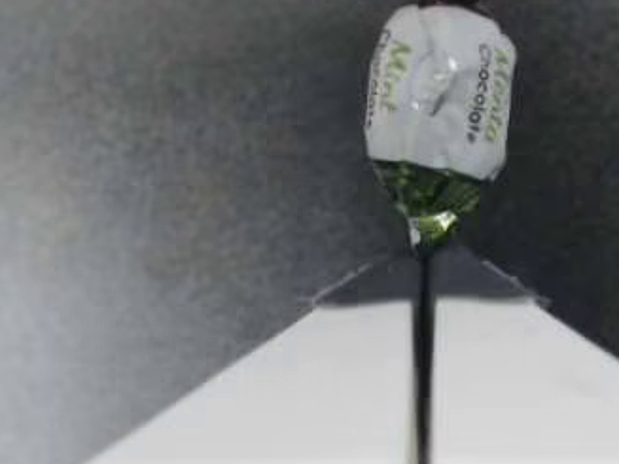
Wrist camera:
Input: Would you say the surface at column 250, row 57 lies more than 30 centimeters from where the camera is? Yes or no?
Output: Yes
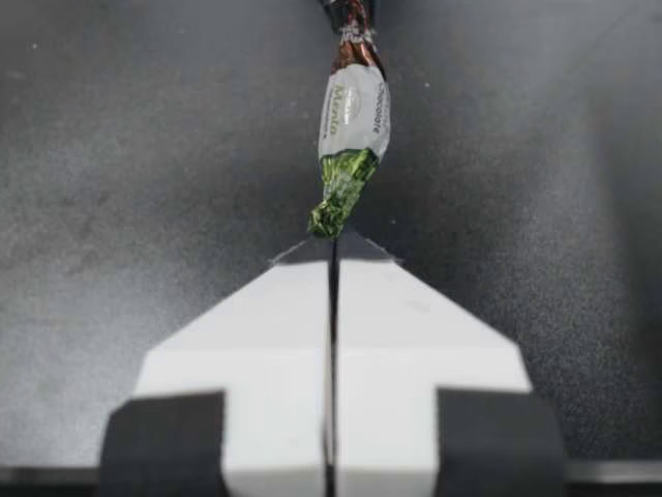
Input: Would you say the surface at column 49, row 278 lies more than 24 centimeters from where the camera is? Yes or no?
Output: Yes
